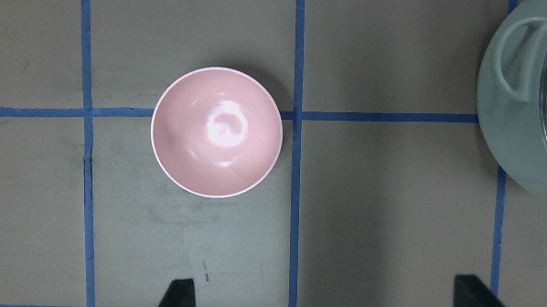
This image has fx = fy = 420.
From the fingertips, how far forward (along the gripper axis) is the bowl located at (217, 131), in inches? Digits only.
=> 12.8
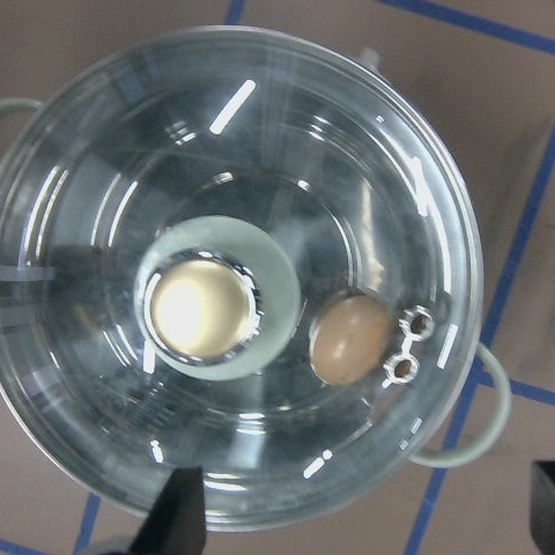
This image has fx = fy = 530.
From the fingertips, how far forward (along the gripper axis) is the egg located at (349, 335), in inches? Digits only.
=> 6.3
